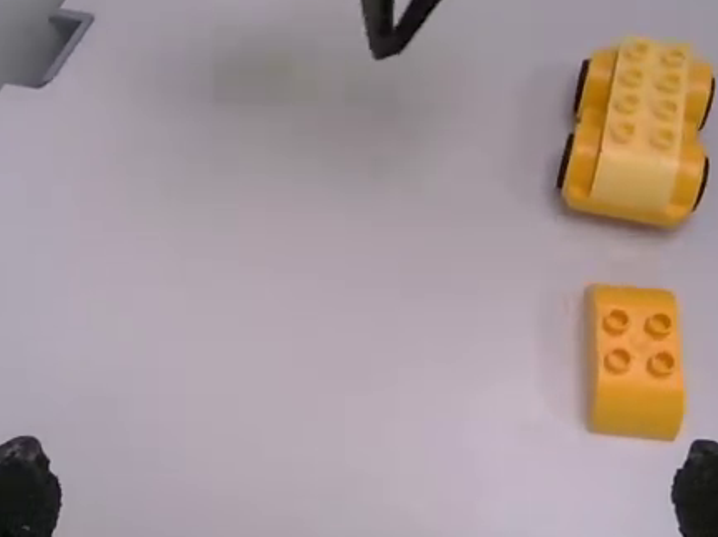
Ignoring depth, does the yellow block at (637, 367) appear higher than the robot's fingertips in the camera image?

Yes.

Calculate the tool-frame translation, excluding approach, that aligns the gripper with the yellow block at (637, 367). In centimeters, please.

The gripper should go 11 centimeters right and 8 centimeters down.

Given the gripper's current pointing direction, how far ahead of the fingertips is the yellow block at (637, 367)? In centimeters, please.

Looks like 13 centimeters.

